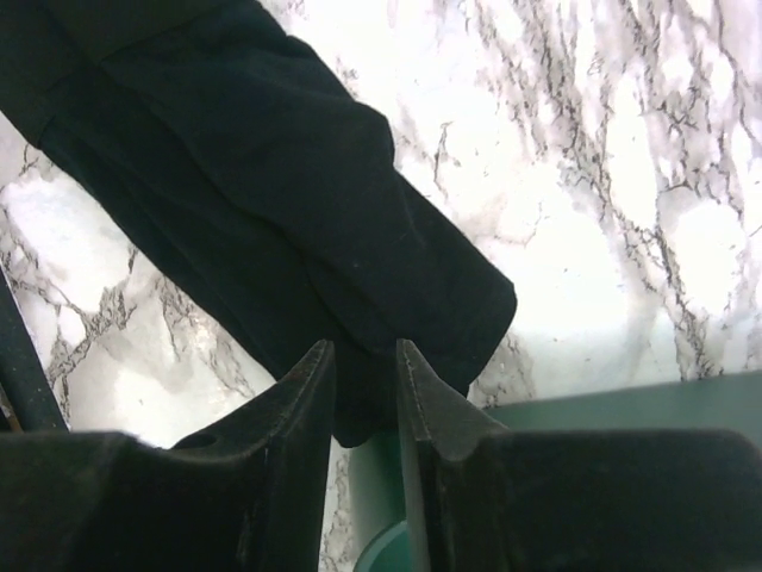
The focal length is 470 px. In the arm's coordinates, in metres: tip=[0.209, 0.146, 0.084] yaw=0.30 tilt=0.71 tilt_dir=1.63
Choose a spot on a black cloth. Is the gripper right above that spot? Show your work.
Black cloth: at (207, 128)
Going straight down, the gripper lands at: (351, 324)
Offset right in the picture ≈ -0.047 m
Offset up in the picture ≈ 0.071 m
Picture right, in the arm's axes = (cos(yaw), sin(yaw)) = (cos(0.30), sin(0.30)) = (0.955, 0.296)
Picture up, in the arm's axes = (-sin(yaw), cos(yaw)) = (-0.296, 0.955)
Move = offset right × picture right + offset up × picture up = -0.047 × (0.955, 0.296) + 0.071 × (-0.296, 0.955) = (-0.066, 0.054) m
Goal = tip + move = (0.209, 0.146) + (-0.066, 0.054) = (0.143, 0.200) m
Length of the move = √((-0.066)² + 0.054²) = 0.085 m
Lined up (within 0.02 m)? 0.085 ≥ 0.02, so no
